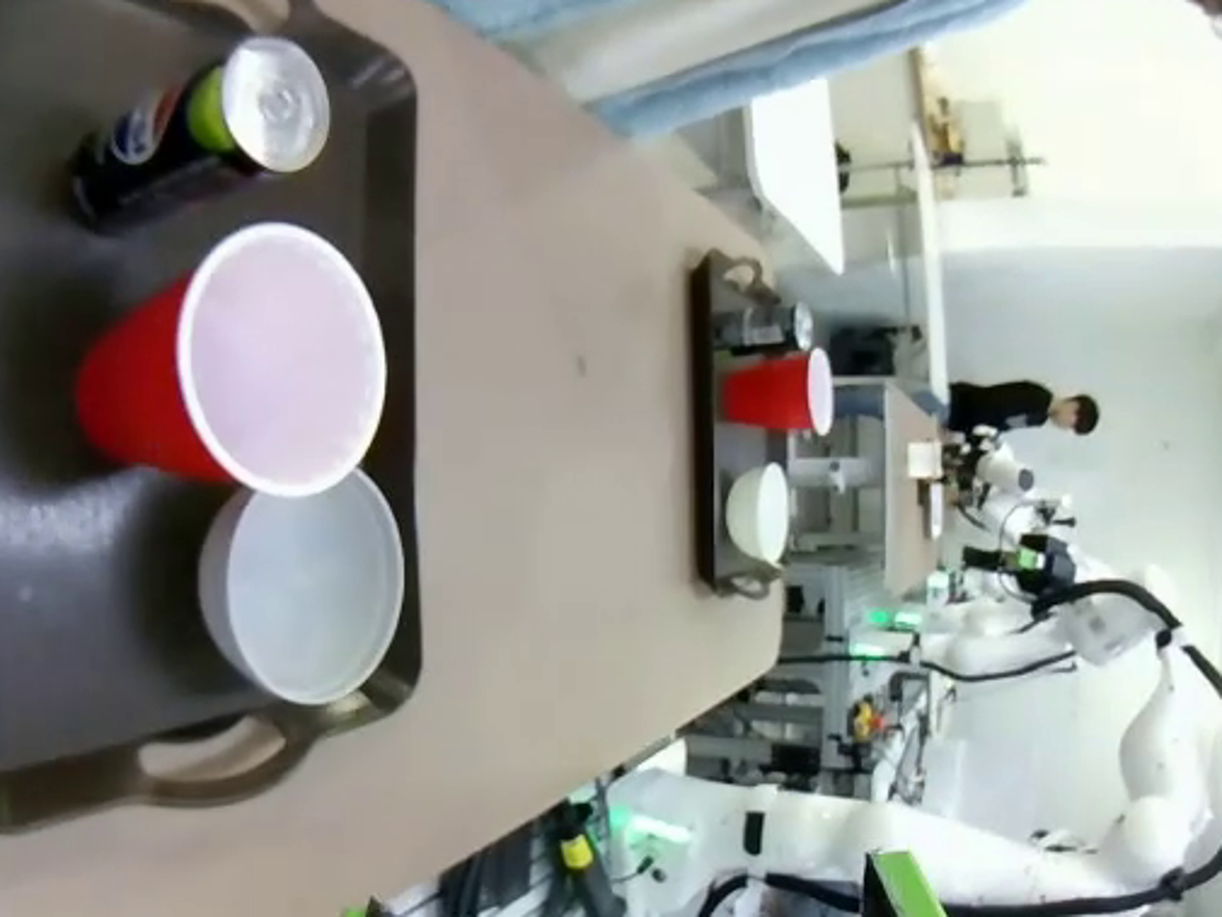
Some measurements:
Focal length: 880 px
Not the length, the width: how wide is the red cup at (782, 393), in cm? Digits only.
8
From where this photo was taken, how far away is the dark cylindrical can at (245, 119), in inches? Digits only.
10
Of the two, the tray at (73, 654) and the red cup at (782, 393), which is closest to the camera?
tray
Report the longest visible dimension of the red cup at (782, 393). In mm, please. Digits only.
125
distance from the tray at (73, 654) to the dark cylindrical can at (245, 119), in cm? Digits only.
23
